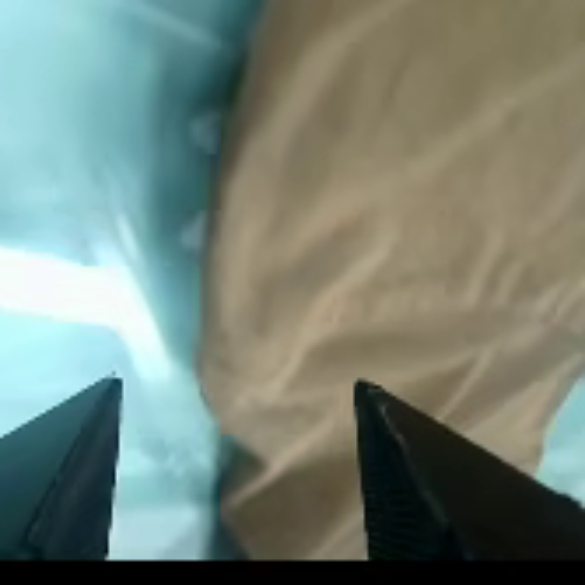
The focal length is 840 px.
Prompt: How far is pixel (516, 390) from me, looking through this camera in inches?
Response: 14.6 in

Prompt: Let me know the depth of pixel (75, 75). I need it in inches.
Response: 6.0 in

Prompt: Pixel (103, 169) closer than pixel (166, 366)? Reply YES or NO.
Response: YES

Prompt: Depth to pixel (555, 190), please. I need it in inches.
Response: 11.1 in

